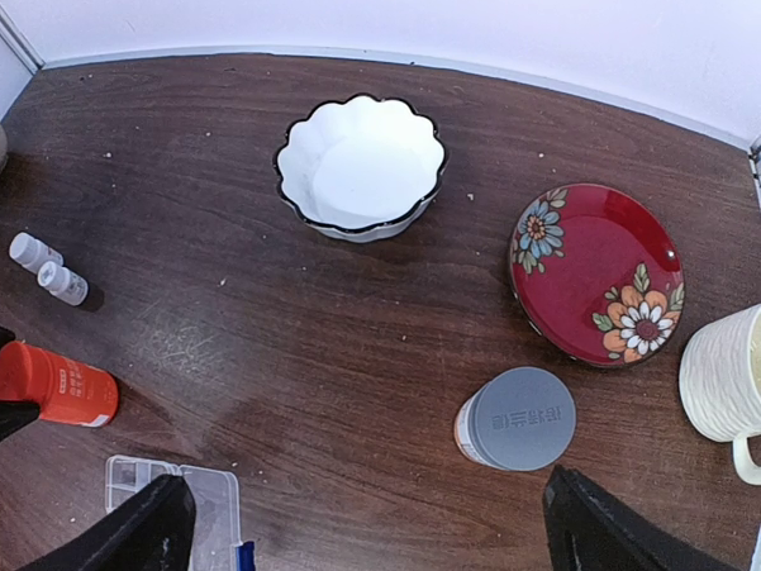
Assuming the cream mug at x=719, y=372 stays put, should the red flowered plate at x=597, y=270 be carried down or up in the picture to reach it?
down

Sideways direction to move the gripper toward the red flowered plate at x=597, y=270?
right

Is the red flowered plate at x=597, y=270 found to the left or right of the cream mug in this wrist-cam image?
left

